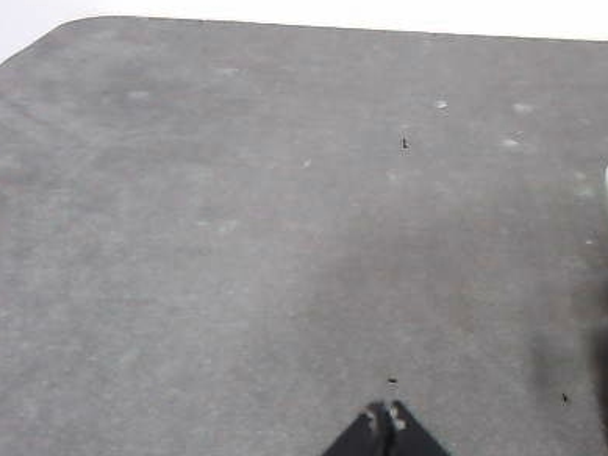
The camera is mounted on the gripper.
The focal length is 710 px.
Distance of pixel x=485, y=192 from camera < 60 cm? yes
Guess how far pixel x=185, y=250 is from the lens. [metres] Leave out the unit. 0.38
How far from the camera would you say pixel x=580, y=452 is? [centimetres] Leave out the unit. 26
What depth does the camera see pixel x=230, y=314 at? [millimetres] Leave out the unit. 335
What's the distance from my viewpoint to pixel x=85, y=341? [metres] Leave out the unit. 0.32
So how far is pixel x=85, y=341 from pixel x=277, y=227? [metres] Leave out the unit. 0.12
